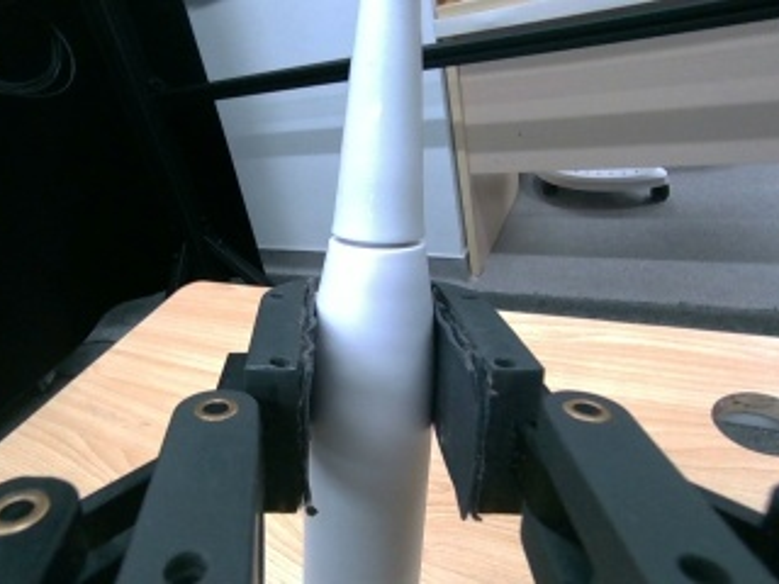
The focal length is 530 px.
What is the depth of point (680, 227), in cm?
155.0
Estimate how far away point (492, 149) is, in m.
1.387
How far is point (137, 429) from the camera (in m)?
0.441
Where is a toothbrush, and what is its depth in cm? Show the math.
Position in the image: (376, 366)
Edge pixels: (319, 290), (429, 294)
Span in pixels = √((429 − 319)² + (294 − 290)²) = 110 px
Actual span ≈ 1.9 cm
Distance = focal length × actual span / span in pixels = 530 × 1.9 / 110 = 9.2 cm
